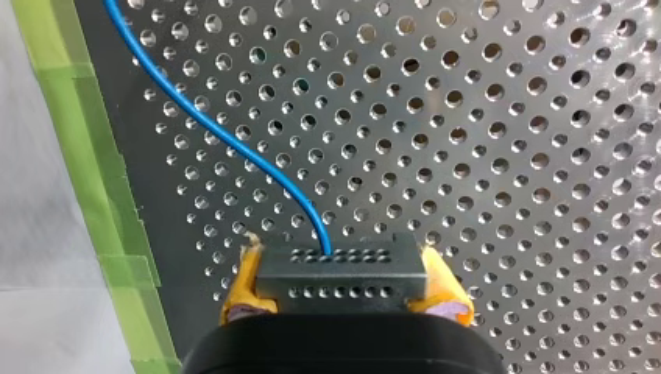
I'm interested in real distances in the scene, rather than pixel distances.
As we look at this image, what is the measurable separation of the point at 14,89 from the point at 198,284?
0.17 meters

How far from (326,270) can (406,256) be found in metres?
0.02

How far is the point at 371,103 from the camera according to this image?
25.5 cm

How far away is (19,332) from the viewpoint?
38.9 centimetres

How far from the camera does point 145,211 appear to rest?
30.8 centimetres

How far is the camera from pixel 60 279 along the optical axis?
1.153 feet

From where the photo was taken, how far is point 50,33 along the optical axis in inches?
10.67

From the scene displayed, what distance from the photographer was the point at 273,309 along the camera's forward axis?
0.11m

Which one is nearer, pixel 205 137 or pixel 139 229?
pixel 205 137

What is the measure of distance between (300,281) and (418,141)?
0.564ft

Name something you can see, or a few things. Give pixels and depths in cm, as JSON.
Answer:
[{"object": "connector", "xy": [340, 273], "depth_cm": 11.0}]

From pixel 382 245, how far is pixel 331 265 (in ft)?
0.05

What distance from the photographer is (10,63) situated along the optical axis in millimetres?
286

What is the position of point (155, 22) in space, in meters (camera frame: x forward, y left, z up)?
(0.258, 0.097, 0.097)

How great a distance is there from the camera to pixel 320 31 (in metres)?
0.24

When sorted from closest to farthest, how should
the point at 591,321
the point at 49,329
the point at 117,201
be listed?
the point at 591,321
the point at 117,201
the point at 49,329

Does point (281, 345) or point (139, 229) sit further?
point (139, 229)

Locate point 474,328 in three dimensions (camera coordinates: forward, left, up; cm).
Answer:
(29.9, -9.0, -8.1)
